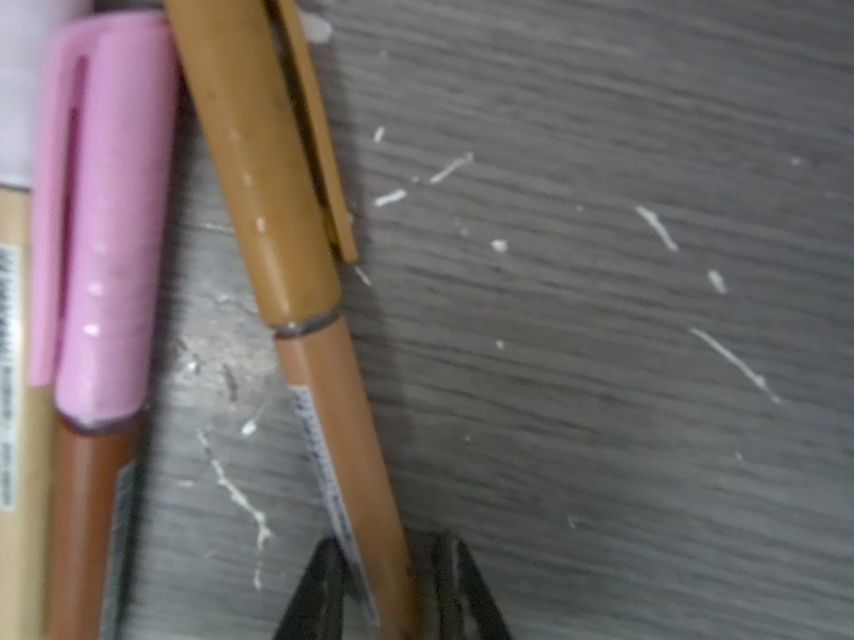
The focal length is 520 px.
Question: Determine the left-right offset of the tan cap near <248, 93> from the fingertips.
Answer: Roughly 2 centimeters to the left.

Question: How far vertically does the brown pen near <328, 392> sit from the gripper's forward line, in the gripper's own frame?
Answer: You need 4 centimeters up.

Question: How far forward, along the gripper's axis, is the tan cap near <248, 93> from the tips of the jaws?
Answer: Looks like 1 centimeter.

